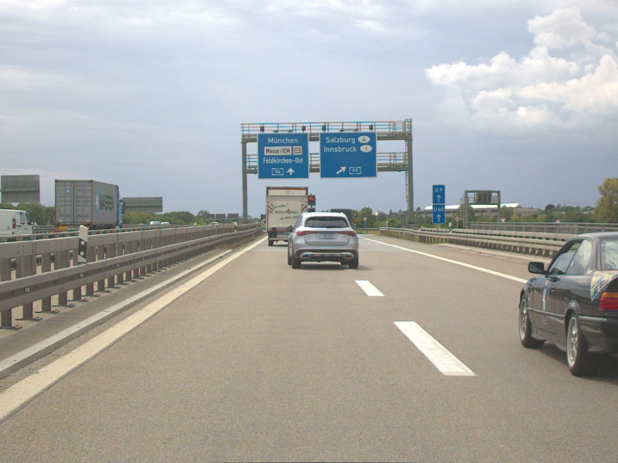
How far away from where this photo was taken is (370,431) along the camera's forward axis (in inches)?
361

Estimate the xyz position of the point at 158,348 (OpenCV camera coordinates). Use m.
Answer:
(-1.65, 1.28, 14.49)

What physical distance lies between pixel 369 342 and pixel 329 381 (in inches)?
139

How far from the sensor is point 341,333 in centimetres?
1639

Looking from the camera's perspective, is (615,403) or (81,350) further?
(81,350)

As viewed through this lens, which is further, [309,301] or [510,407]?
[309,301]

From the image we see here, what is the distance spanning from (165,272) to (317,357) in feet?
55.6

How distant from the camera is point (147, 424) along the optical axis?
9.55 metres

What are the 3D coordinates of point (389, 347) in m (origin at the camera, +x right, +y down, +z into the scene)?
(0.90, 1.28, 14.75)

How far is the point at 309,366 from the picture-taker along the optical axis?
42.4ft

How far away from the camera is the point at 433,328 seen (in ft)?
56.2

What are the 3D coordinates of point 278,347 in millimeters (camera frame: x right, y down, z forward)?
(-335, 1277, 14658)

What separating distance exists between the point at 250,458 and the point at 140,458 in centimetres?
69

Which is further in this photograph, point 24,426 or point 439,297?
point 439,297

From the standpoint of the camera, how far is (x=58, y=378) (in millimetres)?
11831

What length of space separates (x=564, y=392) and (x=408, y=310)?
909 centimetres

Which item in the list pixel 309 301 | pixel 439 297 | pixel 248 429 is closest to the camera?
pixel 248 429

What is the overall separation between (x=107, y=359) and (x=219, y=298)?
373 inches

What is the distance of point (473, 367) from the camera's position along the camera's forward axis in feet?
42.5

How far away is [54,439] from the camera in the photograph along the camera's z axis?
28.7 ft

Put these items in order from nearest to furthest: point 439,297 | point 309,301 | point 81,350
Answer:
point 81,350 < point 309,301 < point 439,297

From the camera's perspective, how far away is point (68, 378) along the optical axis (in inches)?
467

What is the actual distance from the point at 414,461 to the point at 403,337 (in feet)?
26.3
